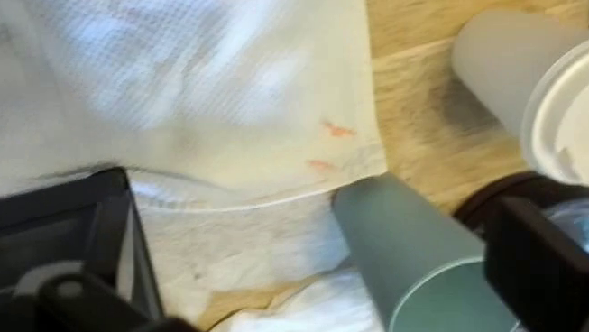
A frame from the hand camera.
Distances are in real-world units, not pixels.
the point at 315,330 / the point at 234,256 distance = 11.5 cm
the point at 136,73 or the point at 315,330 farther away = the point at 315,330
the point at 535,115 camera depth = 38.5 cm
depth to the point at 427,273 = 39.2 cm
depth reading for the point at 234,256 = 51.5 cm
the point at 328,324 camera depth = 58.3 cm
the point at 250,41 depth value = 41.6 cm
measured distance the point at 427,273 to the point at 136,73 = 20.7 cm
